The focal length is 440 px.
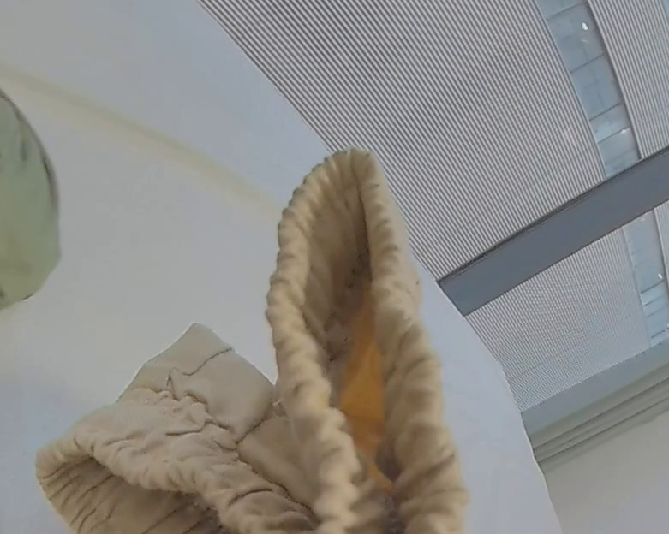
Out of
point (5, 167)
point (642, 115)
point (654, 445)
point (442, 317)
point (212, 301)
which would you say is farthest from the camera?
point (654, 445)

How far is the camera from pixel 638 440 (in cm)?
167.8

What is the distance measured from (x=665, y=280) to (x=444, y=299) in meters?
0.99

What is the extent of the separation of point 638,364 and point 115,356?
1933mm

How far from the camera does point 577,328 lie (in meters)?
1.59

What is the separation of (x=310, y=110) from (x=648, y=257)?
1.27 metres

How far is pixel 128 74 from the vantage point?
1.432ft

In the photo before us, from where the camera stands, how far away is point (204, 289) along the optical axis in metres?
0.34

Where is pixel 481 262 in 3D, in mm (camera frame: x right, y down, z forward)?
(496, -31, 1492)

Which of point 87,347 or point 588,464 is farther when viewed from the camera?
point 588,464

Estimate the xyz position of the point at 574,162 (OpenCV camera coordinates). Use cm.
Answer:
(74.3, -37.2, 133.8)

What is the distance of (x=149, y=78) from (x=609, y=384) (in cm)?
185.0

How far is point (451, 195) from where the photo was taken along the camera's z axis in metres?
1.39

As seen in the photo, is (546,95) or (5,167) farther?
(546,95)

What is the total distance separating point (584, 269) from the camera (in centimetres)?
145.4

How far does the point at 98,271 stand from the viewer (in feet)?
0.86

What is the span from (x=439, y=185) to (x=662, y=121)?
77.7 cm

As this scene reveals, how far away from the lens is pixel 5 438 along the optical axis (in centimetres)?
15.6

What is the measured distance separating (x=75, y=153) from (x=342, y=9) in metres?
0.98

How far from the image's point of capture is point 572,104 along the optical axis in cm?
123.4

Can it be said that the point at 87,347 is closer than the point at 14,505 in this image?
No

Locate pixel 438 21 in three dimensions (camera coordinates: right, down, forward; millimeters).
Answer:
(244, -641, 1114)

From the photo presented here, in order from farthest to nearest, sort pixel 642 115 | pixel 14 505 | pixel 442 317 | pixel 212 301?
1. pixel 642 115
2. pixel 442 317
3. pixel 212 301
4. pixel 14 505
